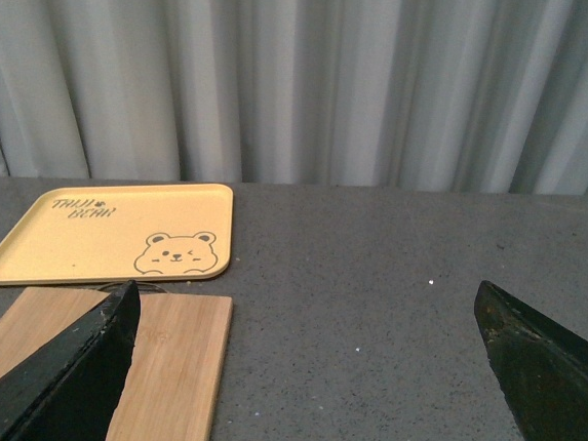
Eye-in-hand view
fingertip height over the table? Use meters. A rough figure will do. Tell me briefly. The drop is 0.27 metres.
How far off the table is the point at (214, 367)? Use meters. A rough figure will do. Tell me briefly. Its height is 0.02 metres.
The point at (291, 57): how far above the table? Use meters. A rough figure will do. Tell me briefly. Its height is 0.22 metres.
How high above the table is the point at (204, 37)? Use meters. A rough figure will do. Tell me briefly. Its height is 0.25 metres.
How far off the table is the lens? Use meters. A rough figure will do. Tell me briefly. The camera is at 0.34 metres.
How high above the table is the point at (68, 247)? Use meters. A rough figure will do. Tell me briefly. Its height is 0.00 metres.
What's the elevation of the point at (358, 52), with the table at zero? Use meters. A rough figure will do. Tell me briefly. Its height is 0.22 metres.
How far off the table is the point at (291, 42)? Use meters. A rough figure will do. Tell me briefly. It's 0.24 metres up.
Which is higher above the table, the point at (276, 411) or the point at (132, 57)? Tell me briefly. The point at (132, 57) is higher.
